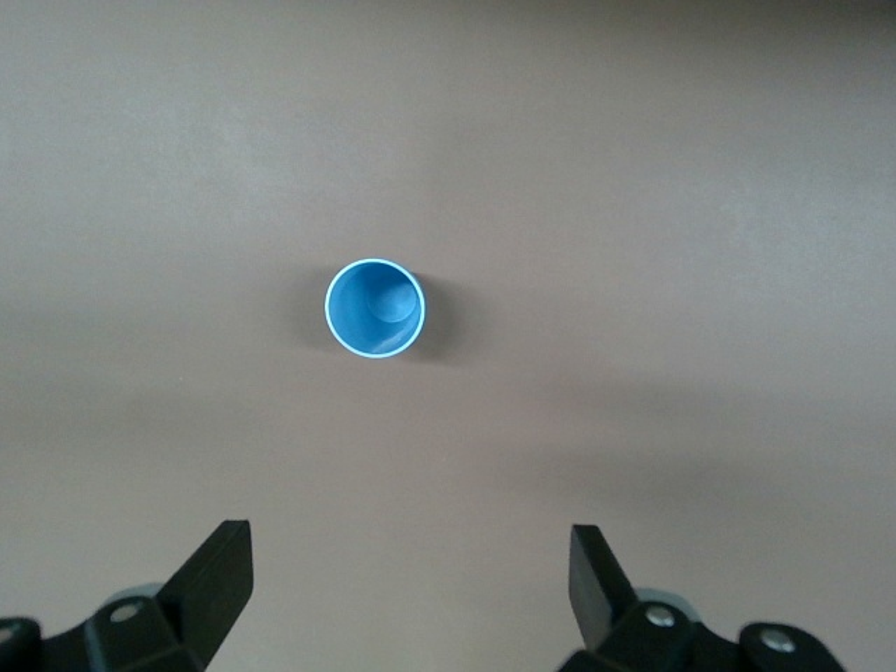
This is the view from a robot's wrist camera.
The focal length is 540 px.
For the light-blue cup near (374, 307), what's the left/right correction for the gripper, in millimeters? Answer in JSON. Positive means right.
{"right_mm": -60}
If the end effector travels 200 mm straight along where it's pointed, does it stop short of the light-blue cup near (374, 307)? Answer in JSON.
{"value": true}
